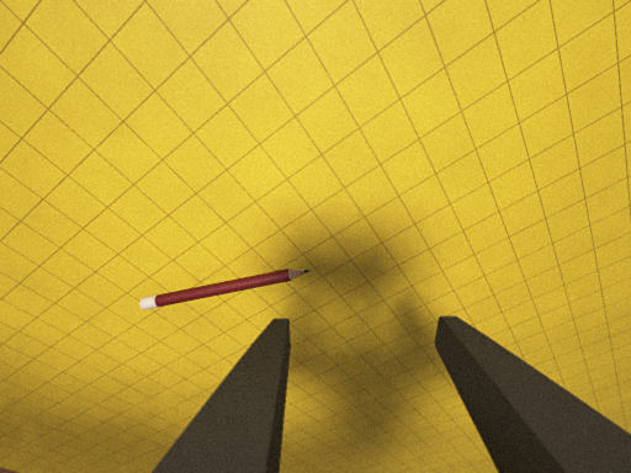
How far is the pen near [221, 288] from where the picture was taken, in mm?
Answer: Roughly 155 mm from the viewpoint.
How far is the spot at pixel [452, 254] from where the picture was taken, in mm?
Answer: Roughly 158 mm from the viewpoint.
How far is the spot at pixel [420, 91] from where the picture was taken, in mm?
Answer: Roughly 113 mm from the viewpoint.
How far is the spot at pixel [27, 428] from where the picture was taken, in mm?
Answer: Roughly 232 mm from the viewpoint.
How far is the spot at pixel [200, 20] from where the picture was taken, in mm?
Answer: Roughly 98 mm from the viewpoint.
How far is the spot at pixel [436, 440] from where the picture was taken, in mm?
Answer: Roughly 280 mm from the viewpoint.
